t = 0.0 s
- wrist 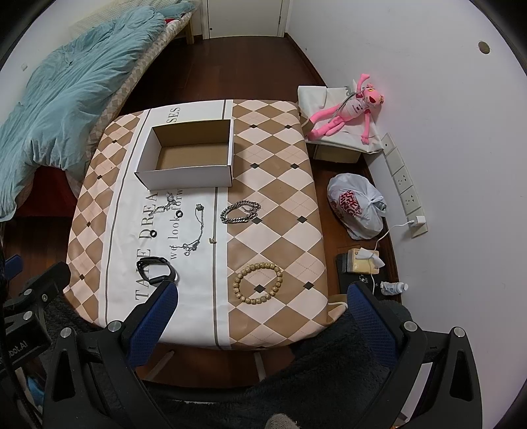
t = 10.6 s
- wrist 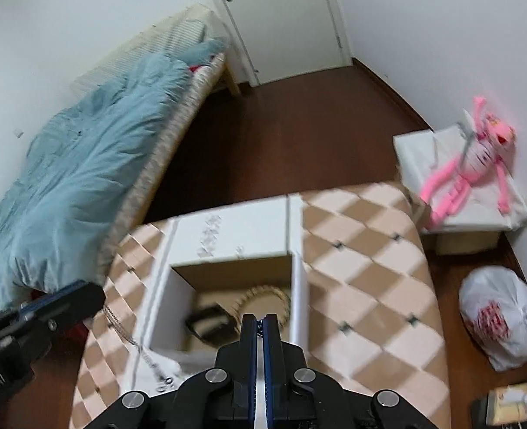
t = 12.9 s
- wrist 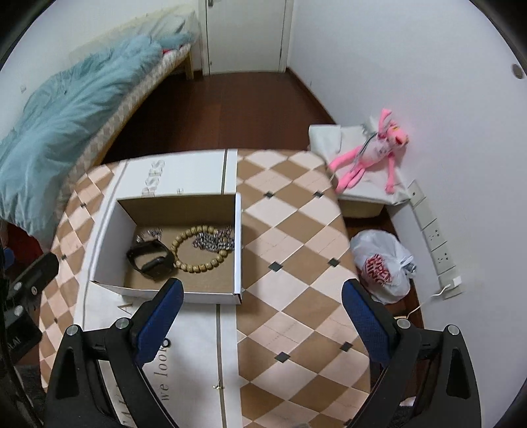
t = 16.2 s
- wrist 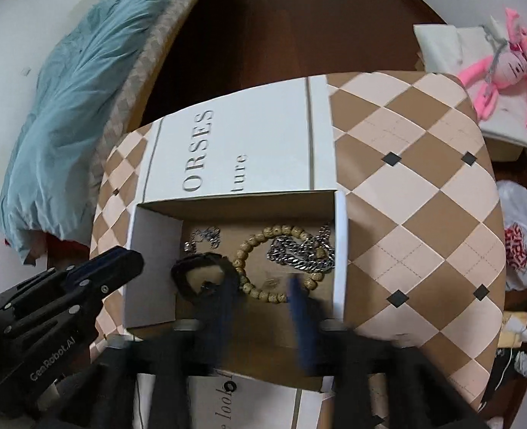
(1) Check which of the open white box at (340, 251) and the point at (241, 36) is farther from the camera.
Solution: the point at (241, 36)
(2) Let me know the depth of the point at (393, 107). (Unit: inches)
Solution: around 8 inches
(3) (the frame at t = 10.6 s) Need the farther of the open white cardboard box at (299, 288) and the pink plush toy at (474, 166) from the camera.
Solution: the pink plush toy
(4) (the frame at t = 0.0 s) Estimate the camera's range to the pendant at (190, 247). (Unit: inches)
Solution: around 13 inches
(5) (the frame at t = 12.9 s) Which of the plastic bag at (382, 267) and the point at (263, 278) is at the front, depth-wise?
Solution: the point at (263, 278)
